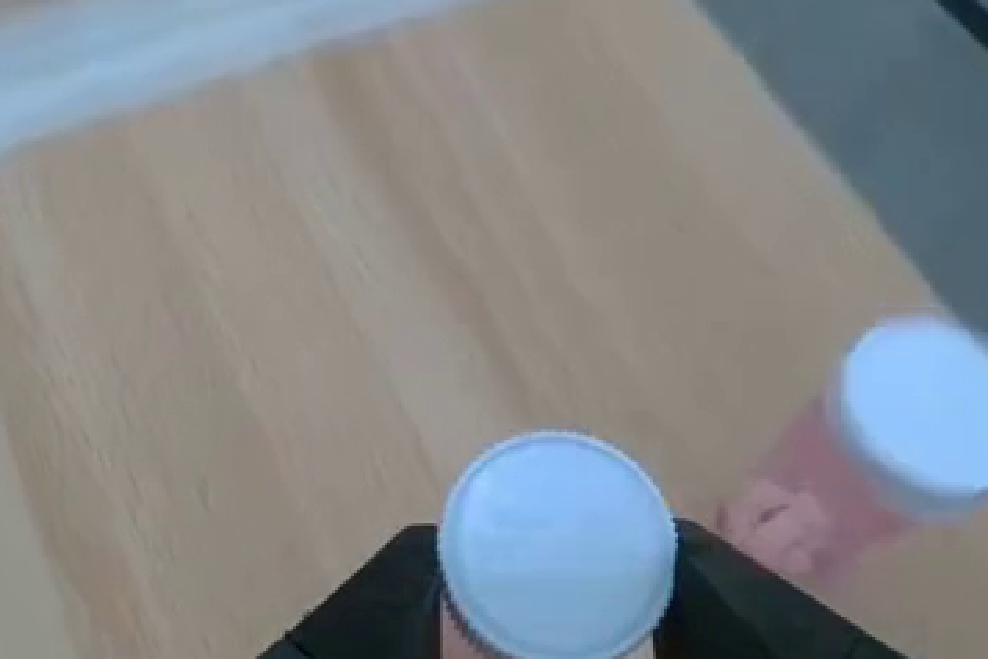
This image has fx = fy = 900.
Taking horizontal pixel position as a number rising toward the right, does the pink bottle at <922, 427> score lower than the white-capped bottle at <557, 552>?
no
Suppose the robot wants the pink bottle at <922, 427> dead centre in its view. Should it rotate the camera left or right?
right
